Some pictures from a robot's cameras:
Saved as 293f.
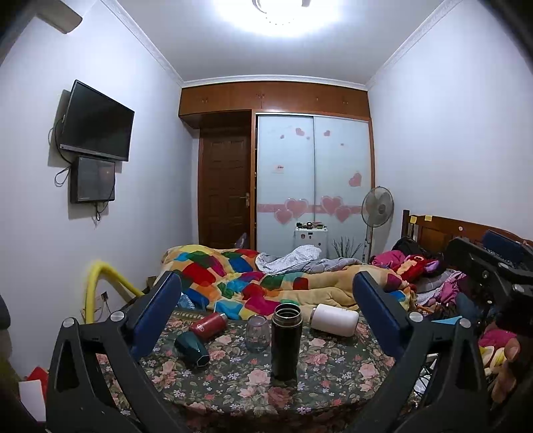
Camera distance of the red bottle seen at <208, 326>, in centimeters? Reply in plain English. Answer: The estimated depth of the red bottle seen at <208, 326> from the camera is 52.3 centimetres.
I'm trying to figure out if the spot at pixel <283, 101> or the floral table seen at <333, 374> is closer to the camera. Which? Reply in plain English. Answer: From the camera's viewpoint, the closer of the spot at pixel <283, 101> and the floral table seen at <333, 374> is the floral table seen at <333, 374>.
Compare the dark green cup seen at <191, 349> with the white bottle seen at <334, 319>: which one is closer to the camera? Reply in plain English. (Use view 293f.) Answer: Looking at the dark green cup seen at <191, 349> and the white bottle seen at <334, 319>, what sits nearer the lens is the dark green cup.
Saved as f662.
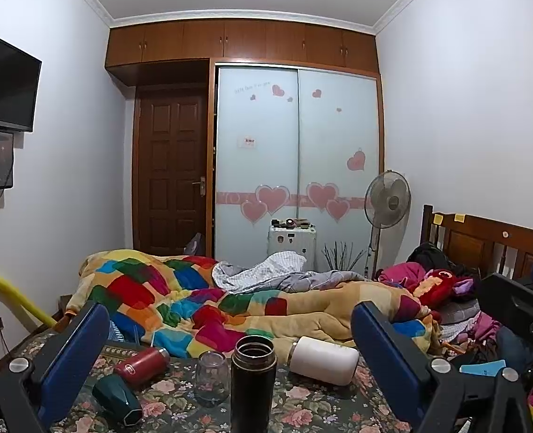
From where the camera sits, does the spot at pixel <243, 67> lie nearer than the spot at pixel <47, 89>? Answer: No
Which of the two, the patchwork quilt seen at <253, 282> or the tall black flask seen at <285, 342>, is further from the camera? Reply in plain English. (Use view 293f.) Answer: Of the patchwork quilt seen at <253, 282> and the tall black flask seen at <285, 342>, the one sitting further away is the patchwork quilt.
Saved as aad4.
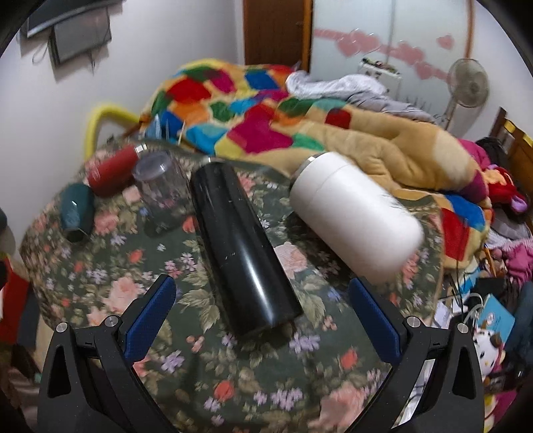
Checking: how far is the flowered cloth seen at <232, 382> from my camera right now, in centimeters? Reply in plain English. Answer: The camera is separated from the flowered cloth seen at <232, 382> by 15.2 centimetres.
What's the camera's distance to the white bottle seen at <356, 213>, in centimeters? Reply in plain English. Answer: In this image, the depth of the white bottle seen at <356, 213> is roughly 16.7 centimetres.
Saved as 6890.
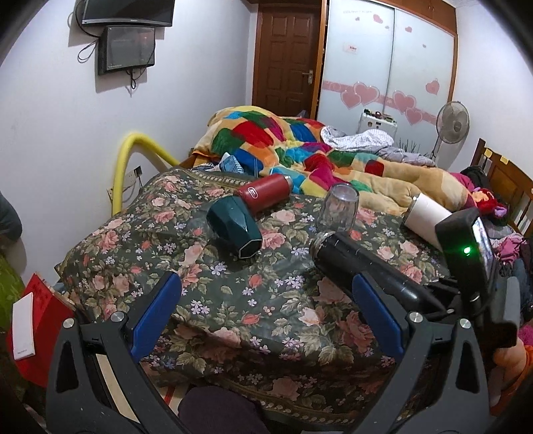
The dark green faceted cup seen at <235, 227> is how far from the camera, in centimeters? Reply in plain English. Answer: The distance from the camera to the dark green faceted cup seen at <235, 227> is 30.4 centimetres.
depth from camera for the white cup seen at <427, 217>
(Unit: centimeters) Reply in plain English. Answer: The estimated depth of the white cup seen at <427, 217> from the camera is 32.8 centimetres.
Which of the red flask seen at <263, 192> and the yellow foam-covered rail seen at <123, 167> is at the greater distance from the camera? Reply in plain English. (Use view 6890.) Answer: Between the red flask seen at <263, 192> and the yellow foam-covered rail seen at <123, 167>, the greater distance from the camera belongs to the yellow foam-covered rail.
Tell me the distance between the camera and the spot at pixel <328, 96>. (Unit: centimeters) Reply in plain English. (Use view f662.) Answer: The camera sees the spot at pixel <328, 96> at a depth of 241.2 centimetres.
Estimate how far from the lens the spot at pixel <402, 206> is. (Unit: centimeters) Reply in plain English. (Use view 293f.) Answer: The spot at pixel <402, 206> is at a depth of 176.9 centimetres.
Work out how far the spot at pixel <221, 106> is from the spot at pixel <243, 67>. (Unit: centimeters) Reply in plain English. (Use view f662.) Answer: The distance of the spot at pixel <221, 106> from the spot at pixel <243, 67> is about 42.5 centimetres.
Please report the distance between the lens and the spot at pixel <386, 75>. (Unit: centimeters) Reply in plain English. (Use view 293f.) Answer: The spot at pixel <386, 75> has a depth from the camera of 167.9 centimetres.
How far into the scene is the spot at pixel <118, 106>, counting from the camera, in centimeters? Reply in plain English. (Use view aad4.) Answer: The spot at pixel <118, 106> sits 102.4 centimetres from the camera.
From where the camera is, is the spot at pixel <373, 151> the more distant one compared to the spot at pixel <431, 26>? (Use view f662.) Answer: Yes
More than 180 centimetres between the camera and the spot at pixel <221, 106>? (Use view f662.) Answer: Yes
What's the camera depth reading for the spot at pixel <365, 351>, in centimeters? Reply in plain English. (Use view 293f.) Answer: The camera is separated from the spot at pixel <365, 351> by 43.1 centimetres.
